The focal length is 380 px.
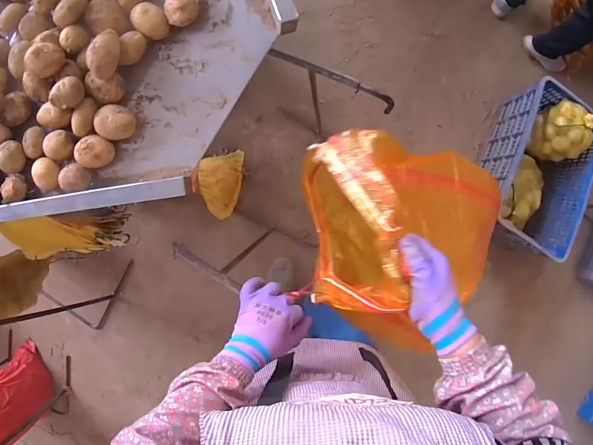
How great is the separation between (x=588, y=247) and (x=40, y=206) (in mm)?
1858

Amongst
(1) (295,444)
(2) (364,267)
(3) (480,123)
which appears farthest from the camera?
(3) (480,123)

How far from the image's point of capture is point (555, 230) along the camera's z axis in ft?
3.633

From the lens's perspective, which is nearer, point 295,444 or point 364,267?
point 295,444

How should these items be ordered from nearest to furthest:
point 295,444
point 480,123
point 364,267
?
point 295,444, point 364,267, point 480,123

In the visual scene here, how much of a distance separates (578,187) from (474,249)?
0.781 m

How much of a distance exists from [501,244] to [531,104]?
532 mm

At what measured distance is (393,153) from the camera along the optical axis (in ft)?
1.927

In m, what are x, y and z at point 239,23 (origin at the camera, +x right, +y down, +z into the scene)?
(-0.080, -0.285, 0.491)

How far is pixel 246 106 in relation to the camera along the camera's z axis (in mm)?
1217

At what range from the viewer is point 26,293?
0.886 m

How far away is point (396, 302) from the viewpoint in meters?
0.454

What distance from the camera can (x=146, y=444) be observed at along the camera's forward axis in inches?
12.29

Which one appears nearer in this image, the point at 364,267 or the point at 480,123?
the point at 364,267

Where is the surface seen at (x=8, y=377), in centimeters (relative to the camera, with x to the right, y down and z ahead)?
(-102.8, 59.5, 100.7)

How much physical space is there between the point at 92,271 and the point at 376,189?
116.4cm

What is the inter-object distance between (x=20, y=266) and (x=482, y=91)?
5.372ft

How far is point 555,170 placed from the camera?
47.73 inches

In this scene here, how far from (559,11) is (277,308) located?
1.545 meters

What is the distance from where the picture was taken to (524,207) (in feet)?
3.487

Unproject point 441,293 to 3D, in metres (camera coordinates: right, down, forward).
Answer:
(0.169, 0.084, 0.417)

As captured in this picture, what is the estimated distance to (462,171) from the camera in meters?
0.671
